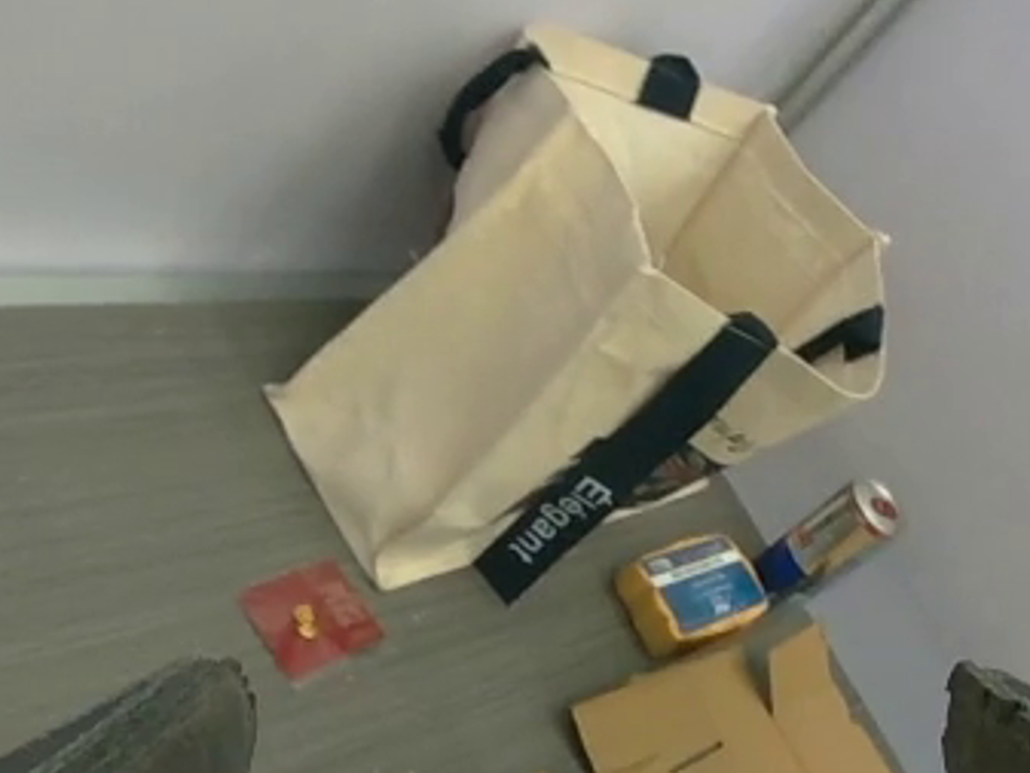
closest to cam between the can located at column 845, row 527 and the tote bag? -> The tote bag
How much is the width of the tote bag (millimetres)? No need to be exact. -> Approx. 385 mm
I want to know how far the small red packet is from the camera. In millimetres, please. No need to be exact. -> Approx. 676 mm
